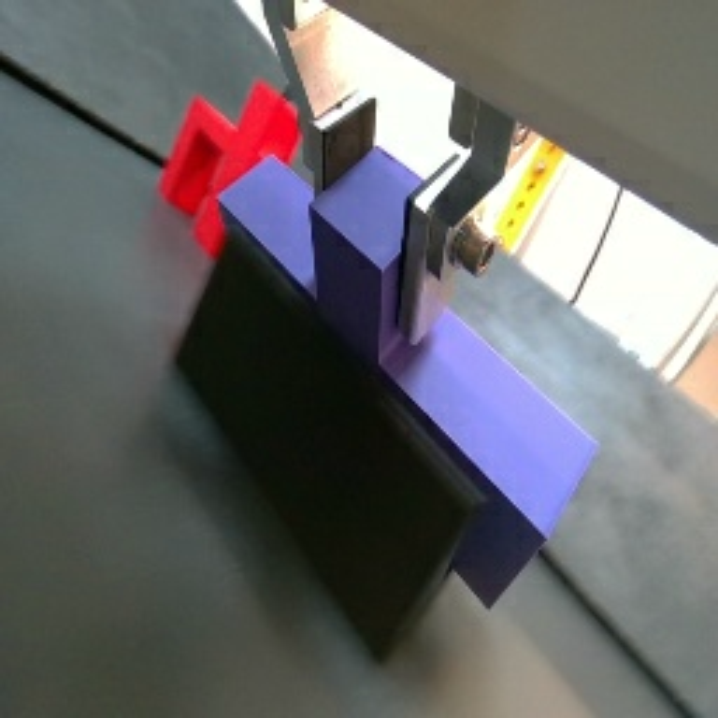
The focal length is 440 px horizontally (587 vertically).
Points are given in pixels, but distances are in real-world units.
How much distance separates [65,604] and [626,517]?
1.204ft

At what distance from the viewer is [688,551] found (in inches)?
12.65

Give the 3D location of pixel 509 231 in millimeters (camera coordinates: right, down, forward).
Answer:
(188, -116, 518)

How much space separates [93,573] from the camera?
92 mm

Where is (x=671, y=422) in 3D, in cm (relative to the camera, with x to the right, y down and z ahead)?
(27.9, 3.9, 37.8)

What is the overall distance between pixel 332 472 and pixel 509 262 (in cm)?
38.3

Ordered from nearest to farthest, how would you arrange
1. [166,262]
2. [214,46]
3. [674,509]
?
[166,262], [674,509], [214,46]

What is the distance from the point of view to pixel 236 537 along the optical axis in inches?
5.10

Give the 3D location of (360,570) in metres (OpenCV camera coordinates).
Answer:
(0.003, 0.048, 0.135)

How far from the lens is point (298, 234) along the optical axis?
17.3 cm

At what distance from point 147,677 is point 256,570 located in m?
0.04

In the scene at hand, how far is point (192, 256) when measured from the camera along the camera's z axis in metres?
0.30

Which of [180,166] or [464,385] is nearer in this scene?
[464,385]

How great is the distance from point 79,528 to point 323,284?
0.281ft

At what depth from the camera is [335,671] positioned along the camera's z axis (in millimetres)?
117

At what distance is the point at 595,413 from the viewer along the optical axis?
14.86 inches

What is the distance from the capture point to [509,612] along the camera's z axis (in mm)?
216

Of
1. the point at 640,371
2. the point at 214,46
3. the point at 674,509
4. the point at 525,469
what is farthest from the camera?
the point at 214,46

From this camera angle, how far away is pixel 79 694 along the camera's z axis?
0.08 meters

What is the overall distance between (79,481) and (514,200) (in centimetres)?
51.4

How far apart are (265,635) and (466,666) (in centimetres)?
8.6

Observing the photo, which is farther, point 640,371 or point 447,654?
point 640,371

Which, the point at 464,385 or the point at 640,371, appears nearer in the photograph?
the point at 464,385
